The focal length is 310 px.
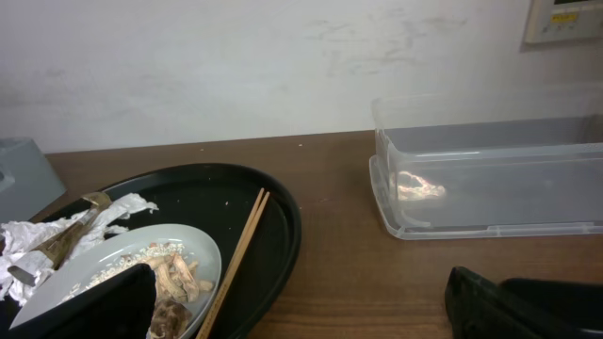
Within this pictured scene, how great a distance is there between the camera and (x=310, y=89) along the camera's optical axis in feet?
1.905

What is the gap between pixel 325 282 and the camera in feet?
0.989

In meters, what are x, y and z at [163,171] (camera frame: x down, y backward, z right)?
(0.006, -0.504, -0.223)

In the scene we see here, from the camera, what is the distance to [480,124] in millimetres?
531

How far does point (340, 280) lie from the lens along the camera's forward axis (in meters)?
0.302

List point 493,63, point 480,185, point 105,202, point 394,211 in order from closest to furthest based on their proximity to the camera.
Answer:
point 480,185 < point 394,211 < point 105,202 < point 493,63

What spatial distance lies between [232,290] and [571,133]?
54.8 cm

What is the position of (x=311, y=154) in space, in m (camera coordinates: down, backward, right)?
(-0.024, -0.548, 0.023)

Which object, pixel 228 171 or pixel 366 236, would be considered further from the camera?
pixel 228 171

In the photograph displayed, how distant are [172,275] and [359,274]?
18.5 centimetres

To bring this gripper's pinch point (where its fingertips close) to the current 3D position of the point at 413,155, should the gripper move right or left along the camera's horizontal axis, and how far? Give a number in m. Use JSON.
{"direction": "right", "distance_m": 0.109}

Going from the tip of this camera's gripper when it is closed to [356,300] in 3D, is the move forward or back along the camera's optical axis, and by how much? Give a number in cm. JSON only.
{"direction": "forward", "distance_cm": 18.5}

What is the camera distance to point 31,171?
18.46 inches

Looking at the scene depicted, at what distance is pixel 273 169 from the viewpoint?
0.514m

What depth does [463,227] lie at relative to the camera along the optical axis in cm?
33.6

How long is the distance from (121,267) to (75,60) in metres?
0.471

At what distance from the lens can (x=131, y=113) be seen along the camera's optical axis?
2.084 feet

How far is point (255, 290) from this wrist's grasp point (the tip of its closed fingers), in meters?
0.224

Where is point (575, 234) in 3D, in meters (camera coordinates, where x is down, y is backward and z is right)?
(0.069, -0.315, 0.288)

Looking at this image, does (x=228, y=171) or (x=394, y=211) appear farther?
(x=228, y=171)

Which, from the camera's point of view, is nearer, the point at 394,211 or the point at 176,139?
the point at 394,211

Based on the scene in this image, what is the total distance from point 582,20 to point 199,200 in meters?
0.661

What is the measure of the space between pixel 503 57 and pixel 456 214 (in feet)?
1.178

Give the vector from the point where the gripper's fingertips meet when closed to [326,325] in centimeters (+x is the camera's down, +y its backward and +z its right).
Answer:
(10.0, -16.6, 2.4)

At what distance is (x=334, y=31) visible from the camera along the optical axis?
0.527 m

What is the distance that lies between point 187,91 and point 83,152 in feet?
0.991

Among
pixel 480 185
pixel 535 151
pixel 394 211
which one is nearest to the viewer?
pixel 535 151
